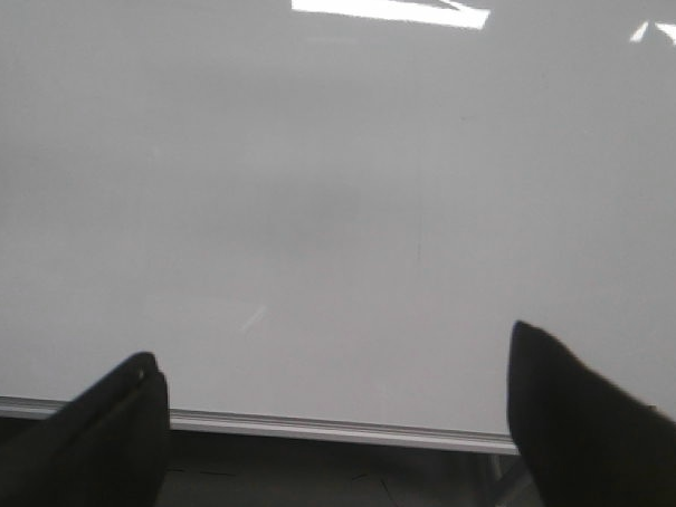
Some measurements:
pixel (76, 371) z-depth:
43.5 cm.
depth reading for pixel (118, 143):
36.3 cm.
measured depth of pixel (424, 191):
37.7 cm.
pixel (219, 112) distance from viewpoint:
35.5 cm.
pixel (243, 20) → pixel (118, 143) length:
11.5 cm.
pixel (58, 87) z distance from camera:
34.9 cm.
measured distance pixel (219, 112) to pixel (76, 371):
23.8 cm.
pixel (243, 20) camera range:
33.5 cm.
